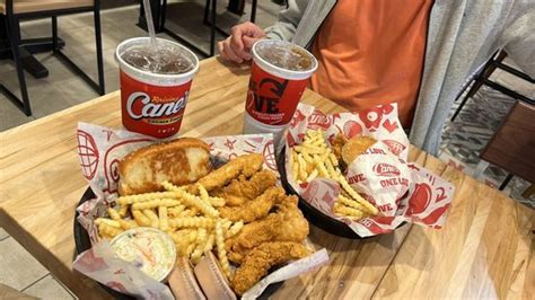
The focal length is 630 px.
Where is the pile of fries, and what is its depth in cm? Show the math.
Pixel: (176, 220)
Edges: (108, 208), (237, 232)
Size in the image = √((237 - 108)² + (232 - 208)²) = 131 px
True size ≈ 16.4 cm
Distance = focal length × true size / size in the image = 630 × 16.4 / 131 = 78.9 cm
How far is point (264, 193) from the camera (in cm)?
85.5
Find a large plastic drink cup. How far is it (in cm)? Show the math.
Pixel: (275, 86)
Edges: (261, 132), (289, 43)
Size in the image = √((289 - 261)² + (132 - 43)²) = 93 px
True size ≈ 14.0 cm
Distance = focal length × true size / size in the image = 630 × 14.0 / 93 = 94.8 cm
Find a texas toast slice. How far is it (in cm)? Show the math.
Pixel: (164, 166)
Edges: (120, 178), (209, 152)
Size in the image = √((209 - 120)² + (178 - 152)²) = 93 px
True size ≈ 12.4 cm
Distance = focal length × true size / size in the image = 630 × 12.4 / 93 = 84.0 cm
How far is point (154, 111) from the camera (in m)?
0.844
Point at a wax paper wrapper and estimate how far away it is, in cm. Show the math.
Pixel: (373, 171)
Edges: (294, 117), (445, 219)
Size in the image = √((445 - 294)² + (219 - 117)²) = 182 px
True size ≈ 26.4 cm
Distance = focal length × true size / size in the image = 630 × 26.4 / 182 = 91.4 cm
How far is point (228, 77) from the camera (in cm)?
122.5
